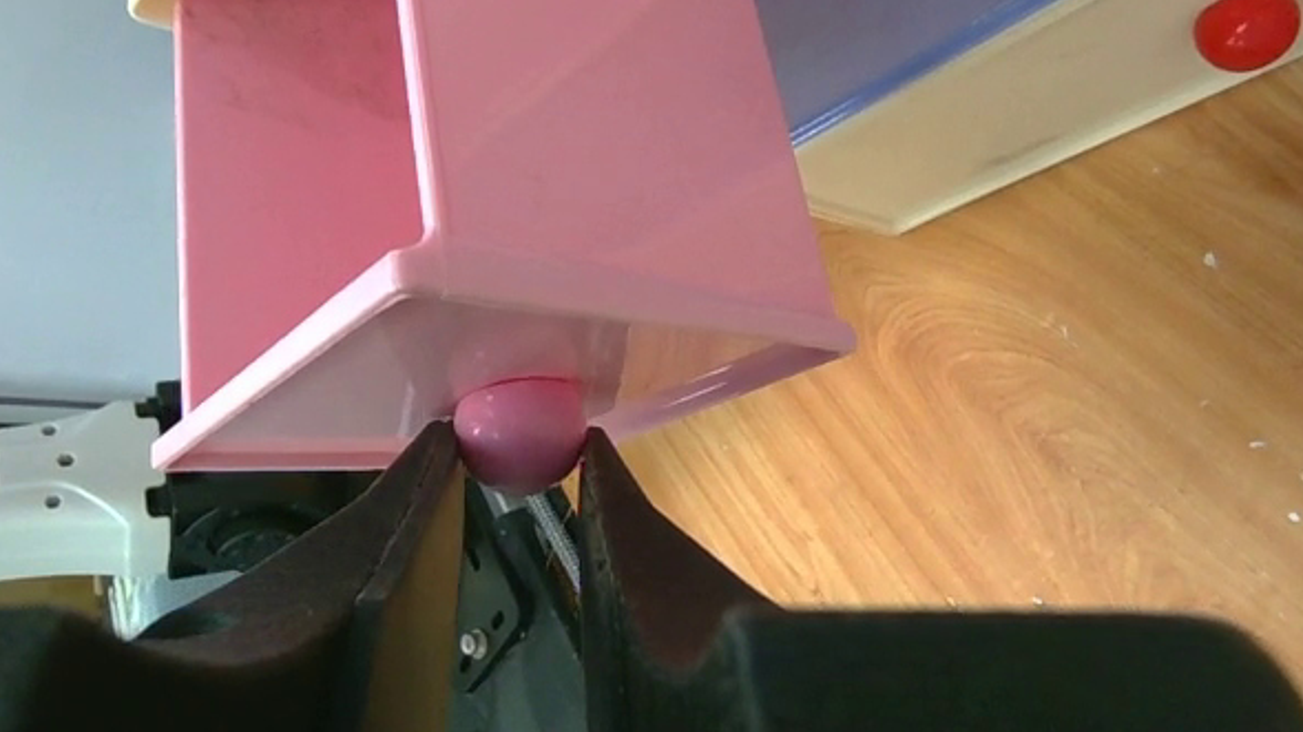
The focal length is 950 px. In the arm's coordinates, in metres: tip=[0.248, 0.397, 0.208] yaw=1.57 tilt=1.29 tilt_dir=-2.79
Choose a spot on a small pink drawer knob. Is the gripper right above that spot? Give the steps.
Small pink drawer knob: pixel (520, 427)
Where the gripper would land: (516, 446)
Error right in the image: about 0.014 m
Error up in the image: about 0.000 m
Image right, in the arm's axes = (cos(yaw), sin(yaw)) = (cos(1.57), sin(1.57)) = (0.001, 1.000)
Image up, in the arm's axes = (-sin(yaw), cos(yaw)) = (-1.000, 0.001)
Move = error right * image right + error up * image up = 0.014 * (0.001, 1.000) + 0.000 * (-1.000, 0.001) = (0.000, 0.014) m
Target = tip + move = (0.248, 0.397) + (0.000, 0.014) = (0.248, 0.411) m
Length of the move = sqrt(0.000^2 + 0.014^2) = 0.014 m
Lined up (within 0.02 m)? 0.014 < 0.02, so yes
